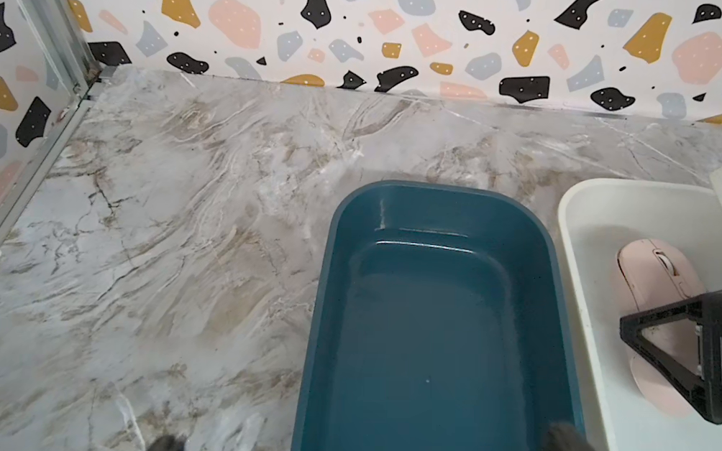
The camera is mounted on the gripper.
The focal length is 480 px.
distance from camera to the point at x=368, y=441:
34cm
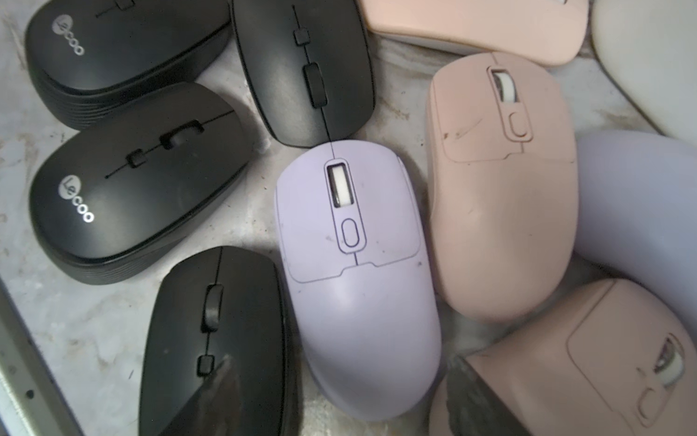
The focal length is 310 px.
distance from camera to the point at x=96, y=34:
13cm
